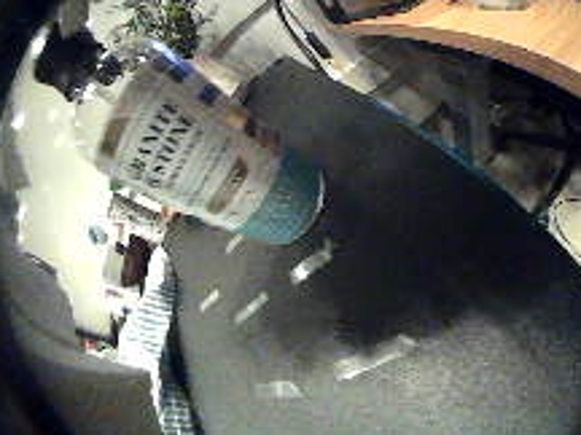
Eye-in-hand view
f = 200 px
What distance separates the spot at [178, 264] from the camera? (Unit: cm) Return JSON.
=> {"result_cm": 35.1}
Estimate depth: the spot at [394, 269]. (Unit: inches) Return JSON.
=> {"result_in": 3.4}
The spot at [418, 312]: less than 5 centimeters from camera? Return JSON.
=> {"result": false}
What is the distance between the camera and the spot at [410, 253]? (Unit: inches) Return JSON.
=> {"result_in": 3.2}
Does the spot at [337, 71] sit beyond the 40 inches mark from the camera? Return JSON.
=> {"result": false}
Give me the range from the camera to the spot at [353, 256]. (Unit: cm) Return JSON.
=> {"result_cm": 10.6}
